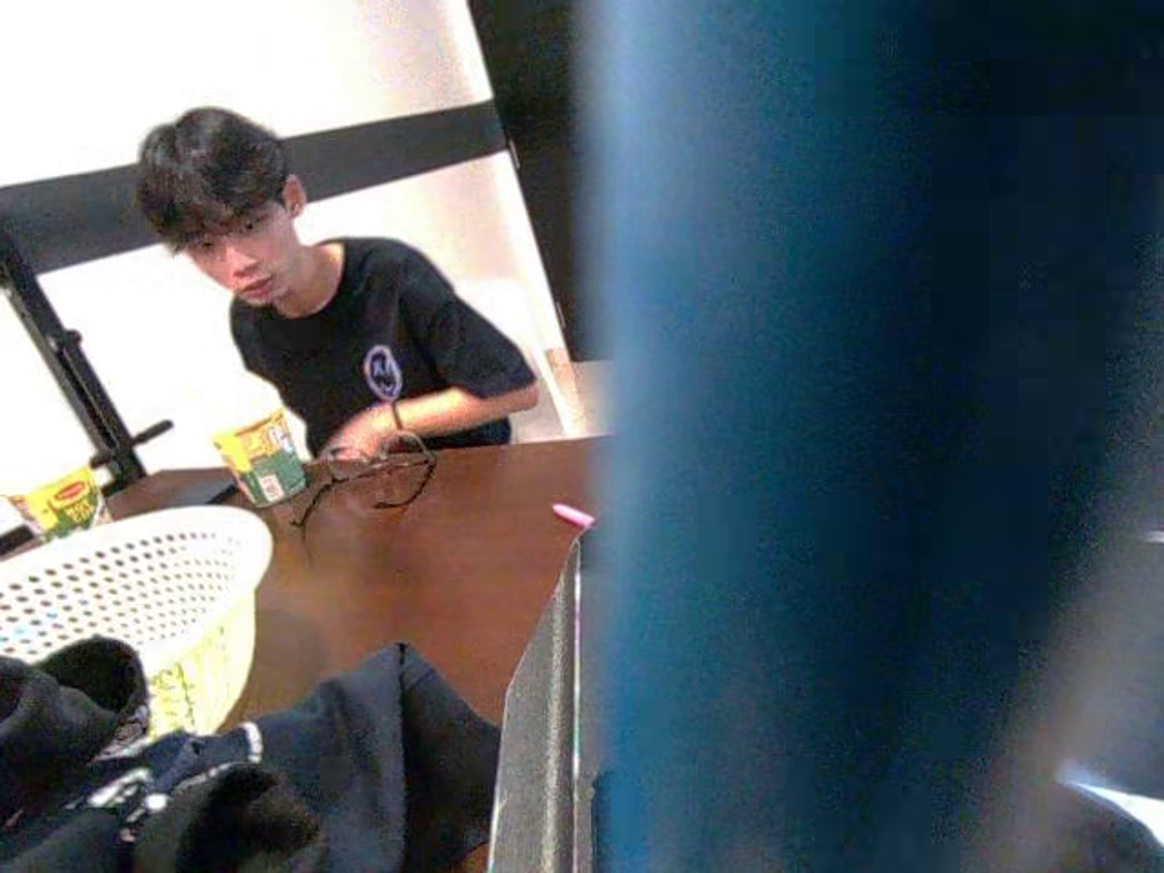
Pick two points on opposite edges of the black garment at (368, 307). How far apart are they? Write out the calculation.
Actual size ≈ 23.9 cm
Opposite edges: (346, 238), (397, 399)
Size in pixels = √((397 - 346)² + (399 - 238)²) = 169 px
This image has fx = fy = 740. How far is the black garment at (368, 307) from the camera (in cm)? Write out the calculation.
Depth = focal length · actual size / size in pixels = 740 · 23.9 / 169 = 104.7 cm
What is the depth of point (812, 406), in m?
0.06
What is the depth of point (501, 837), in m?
0.07
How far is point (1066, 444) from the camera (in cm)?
6.4
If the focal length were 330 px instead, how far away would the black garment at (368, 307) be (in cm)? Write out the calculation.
Depth = focal length · actual size / size in pixels = 330 · 23.9 / 169 = 46.7 cm
